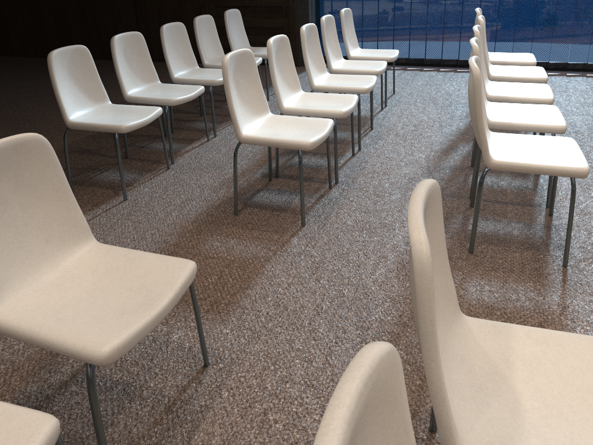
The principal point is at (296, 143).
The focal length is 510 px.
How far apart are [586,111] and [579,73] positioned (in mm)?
1677

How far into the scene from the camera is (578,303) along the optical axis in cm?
209

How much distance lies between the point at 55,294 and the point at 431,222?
112cm

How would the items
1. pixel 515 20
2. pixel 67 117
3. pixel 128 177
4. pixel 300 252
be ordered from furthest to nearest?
pixel 515 20 → pixel 128 177 → pixel 67 117 → pixel 300 252

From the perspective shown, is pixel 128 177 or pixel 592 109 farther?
pixel 592 109

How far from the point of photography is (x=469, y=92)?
2.39 metres

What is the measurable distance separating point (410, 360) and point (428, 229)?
2.91 feet

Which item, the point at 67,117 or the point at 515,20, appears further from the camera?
the point at 515,20

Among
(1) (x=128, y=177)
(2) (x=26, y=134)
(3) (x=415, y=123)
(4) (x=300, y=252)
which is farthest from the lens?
(3) (x=415, y=123)

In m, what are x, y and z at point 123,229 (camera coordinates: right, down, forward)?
(-0.96, 0.47, 2.81)

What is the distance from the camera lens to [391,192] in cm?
313

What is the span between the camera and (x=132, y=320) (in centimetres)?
138

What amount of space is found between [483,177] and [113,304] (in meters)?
1.68

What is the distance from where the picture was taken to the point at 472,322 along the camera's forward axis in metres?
1.31

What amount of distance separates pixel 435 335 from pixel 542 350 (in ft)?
1.59

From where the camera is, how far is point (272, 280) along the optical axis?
231 centimetres

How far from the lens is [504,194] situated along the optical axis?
3.05 meters

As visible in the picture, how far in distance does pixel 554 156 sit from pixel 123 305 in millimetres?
2003

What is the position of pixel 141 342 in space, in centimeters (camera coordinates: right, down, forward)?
(-60, 77, 196)

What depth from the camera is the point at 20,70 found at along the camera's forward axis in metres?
7.26

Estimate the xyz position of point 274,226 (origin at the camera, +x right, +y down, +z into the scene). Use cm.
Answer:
(-12, 45, 278)

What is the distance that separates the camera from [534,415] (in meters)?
1.07

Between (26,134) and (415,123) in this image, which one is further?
(415,123)
